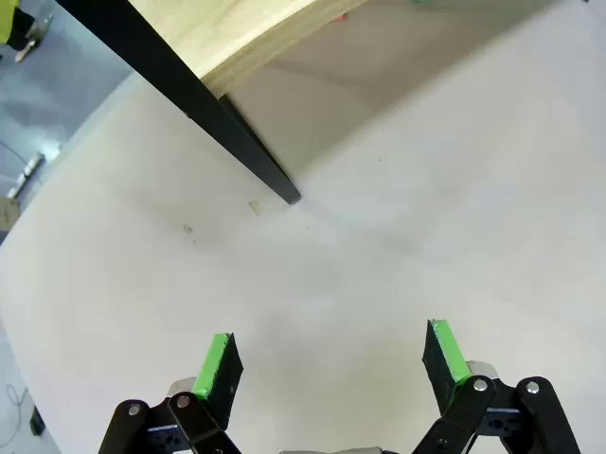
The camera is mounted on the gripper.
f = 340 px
**Which is further into the scene, point <289, 75> or point <103, 83>? Return JSON.**
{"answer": "point <103, 83>"}

**quick check: point <84, 131> or point <558, 99> closer to cam? Return JSON.**
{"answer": "point <558, 99>"}

**In this photo, does point <34, 392> lie less than 20 inches from the point the shot was taken from? Return JSON.**
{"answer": true}

**Given point <314, 111> and point <49, 131>, return the one farther from the camera. Return JSON.**
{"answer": "point <49, 131>"}

**Estimate how far point <314, 111> lies from point <49, 131> in the physical scene. I need it in inches. Return JSON.**
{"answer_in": 82.4}

